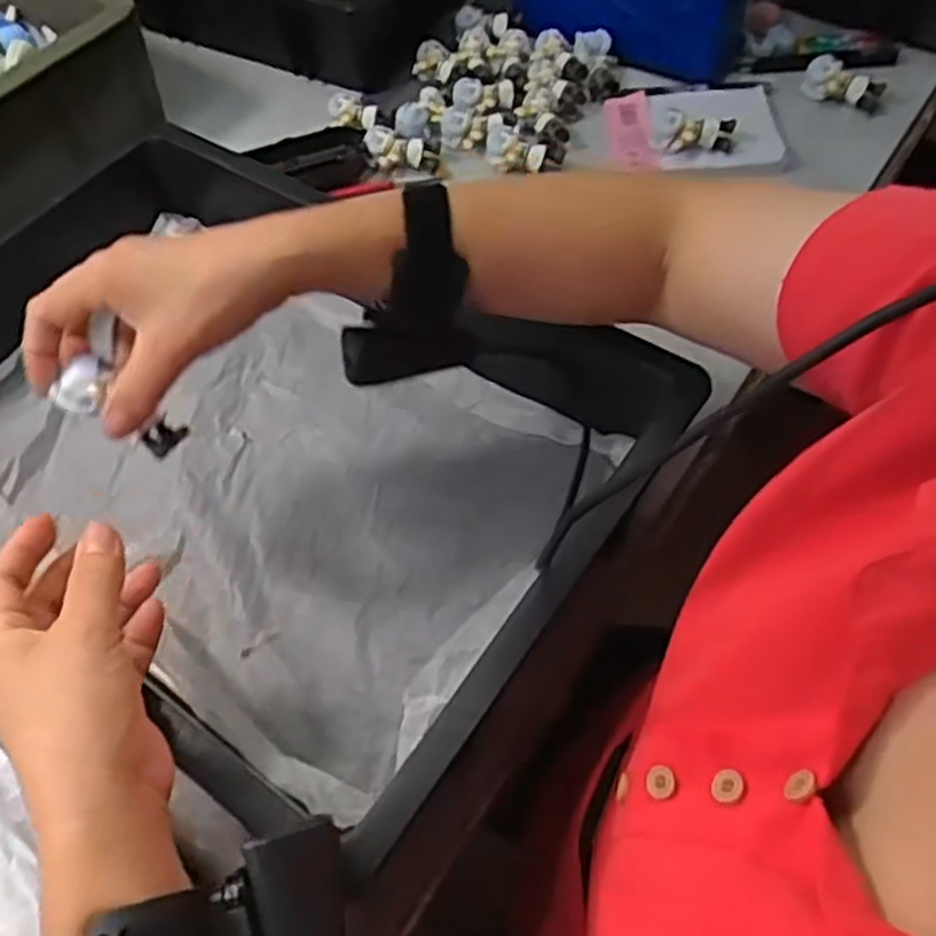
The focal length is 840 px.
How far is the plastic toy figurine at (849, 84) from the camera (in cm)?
64.4
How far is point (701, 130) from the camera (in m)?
0.63
